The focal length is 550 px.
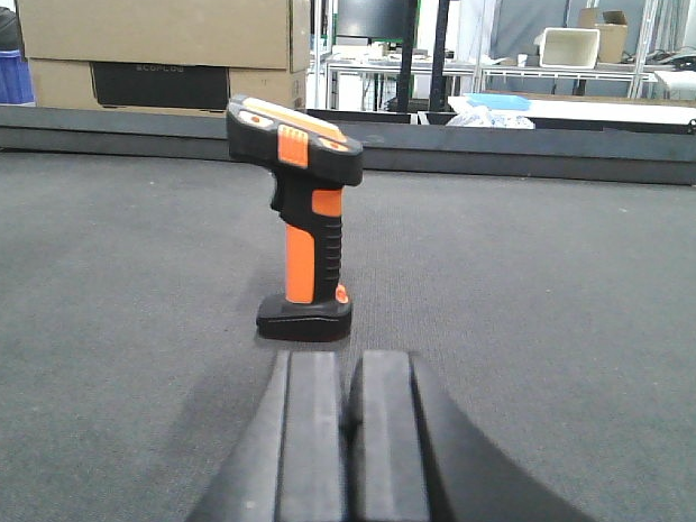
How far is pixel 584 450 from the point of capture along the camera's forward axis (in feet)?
1.131

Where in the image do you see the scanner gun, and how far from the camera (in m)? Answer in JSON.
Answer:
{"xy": [301, 220], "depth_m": 0.421}

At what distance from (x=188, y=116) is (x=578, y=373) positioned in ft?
2.648

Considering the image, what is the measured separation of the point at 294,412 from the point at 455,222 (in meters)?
0.663

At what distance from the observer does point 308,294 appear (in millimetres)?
442

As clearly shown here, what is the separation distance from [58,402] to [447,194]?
0.628 m

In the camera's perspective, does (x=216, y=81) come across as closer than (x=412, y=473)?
No

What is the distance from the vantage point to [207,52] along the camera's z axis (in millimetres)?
975

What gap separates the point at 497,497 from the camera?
7.3 cm

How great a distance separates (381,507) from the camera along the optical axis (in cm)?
7.2

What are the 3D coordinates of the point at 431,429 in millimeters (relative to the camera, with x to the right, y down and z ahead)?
(13, 26, 88)

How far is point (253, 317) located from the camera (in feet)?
1.580

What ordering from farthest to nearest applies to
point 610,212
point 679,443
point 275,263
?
point 610,212 > point 275,263 > point 679,443

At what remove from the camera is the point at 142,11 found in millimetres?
948

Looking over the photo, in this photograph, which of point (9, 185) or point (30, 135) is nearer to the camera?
point (9, 185)

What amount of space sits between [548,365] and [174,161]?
0.778 metres

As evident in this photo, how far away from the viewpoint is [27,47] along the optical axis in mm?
977

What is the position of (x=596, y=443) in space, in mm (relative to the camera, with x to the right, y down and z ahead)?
(155, 114, 351)
